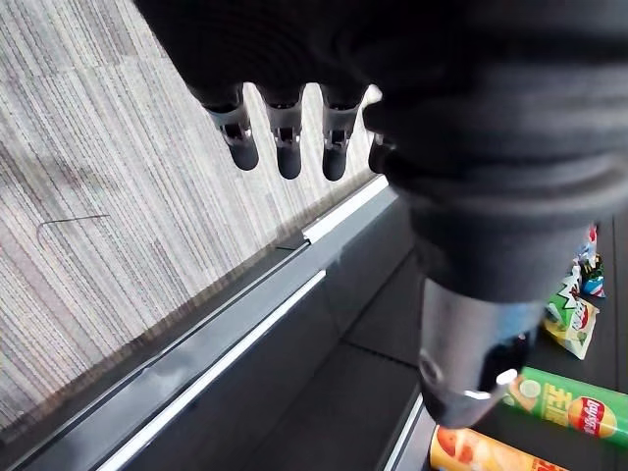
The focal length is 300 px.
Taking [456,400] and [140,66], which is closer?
[456,400]

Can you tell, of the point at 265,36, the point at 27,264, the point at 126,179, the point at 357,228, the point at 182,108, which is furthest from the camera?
the point at 357,228

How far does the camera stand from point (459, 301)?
0.250 feet

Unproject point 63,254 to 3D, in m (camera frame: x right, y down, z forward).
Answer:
(-0.418, 0.018, 0.479)

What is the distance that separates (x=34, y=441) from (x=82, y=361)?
0.465 ft

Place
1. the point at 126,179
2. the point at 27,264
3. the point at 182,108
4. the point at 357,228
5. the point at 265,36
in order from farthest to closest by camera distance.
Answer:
the point at 357,228, the point at 182,108, the point at 126,179, the point at 27,264, the point at 265,36

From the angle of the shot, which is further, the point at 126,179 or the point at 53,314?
the point at 126,179

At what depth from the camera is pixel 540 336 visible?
0.63 m

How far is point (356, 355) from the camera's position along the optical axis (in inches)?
28.07

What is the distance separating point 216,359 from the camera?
0.54 metres

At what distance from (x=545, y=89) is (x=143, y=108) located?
671 mm

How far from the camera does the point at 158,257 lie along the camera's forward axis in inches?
23.17

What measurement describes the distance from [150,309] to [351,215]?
52.9 centimetres

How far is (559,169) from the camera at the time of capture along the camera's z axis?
5.4 centimetres

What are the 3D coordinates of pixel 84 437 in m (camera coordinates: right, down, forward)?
(-0.324, 0.264, 0.401)

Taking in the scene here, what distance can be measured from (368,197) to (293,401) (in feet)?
1.90

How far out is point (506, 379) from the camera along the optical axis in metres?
0.09

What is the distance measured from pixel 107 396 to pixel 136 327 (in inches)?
6.10

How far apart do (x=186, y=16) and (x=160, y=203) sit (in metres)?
0.59

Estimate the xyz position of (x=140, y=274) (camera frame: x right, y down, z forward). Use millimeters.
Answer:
(-344, 58, 564)

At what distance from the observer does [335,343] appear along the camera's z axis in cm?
76.1

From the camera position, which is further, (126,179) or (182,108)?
(182,108)

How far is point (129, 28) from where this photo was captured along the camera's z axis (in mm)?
530
